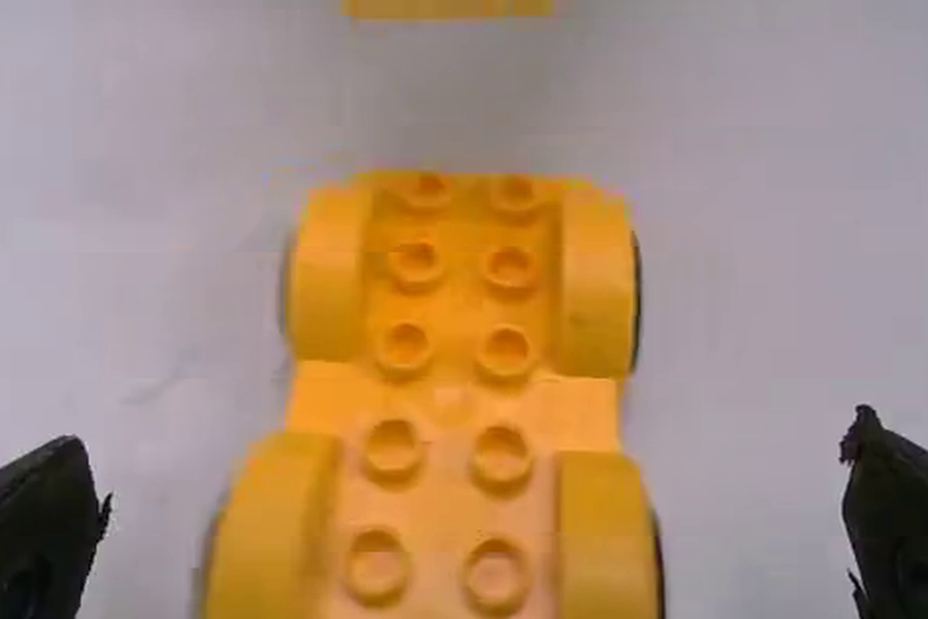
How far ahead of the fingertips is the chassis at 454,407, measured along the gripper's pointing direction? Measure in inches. ~0.8 inches
